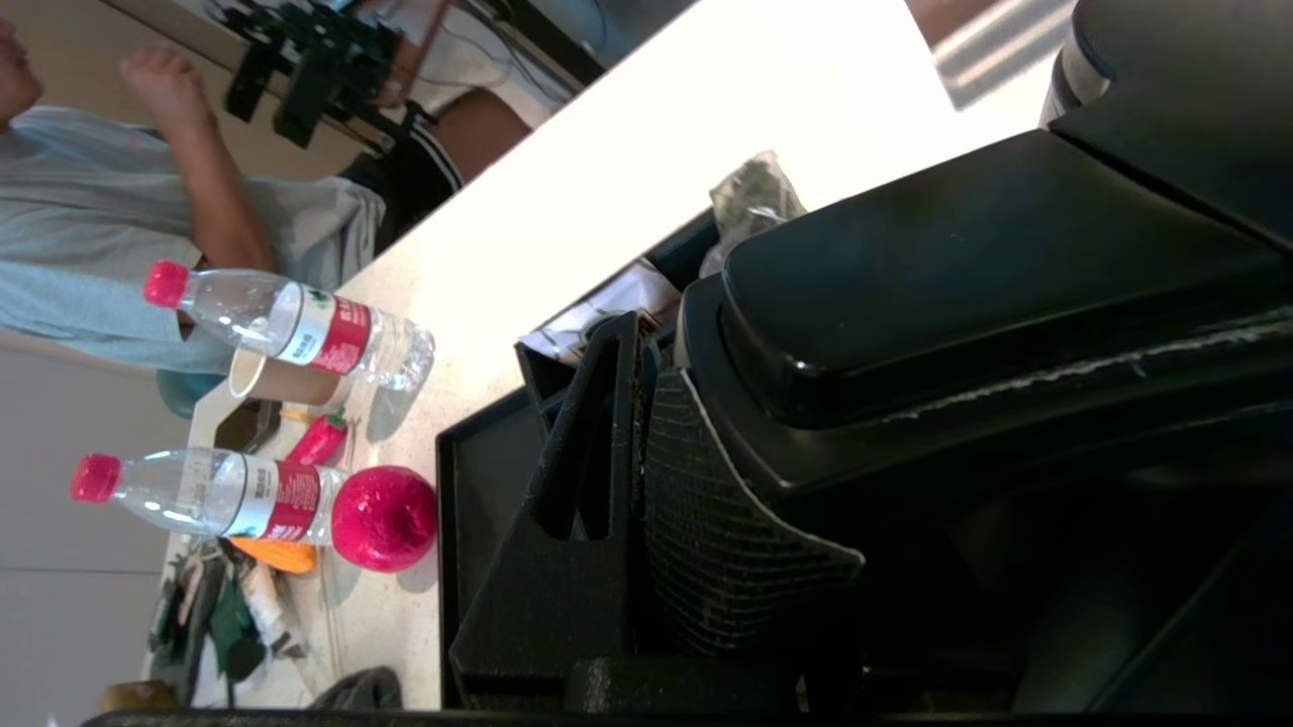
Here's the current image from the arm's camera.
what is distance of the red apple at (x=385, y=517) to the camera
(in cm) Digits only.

46.8

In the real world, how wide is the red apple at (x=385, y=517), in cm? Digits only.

7.4

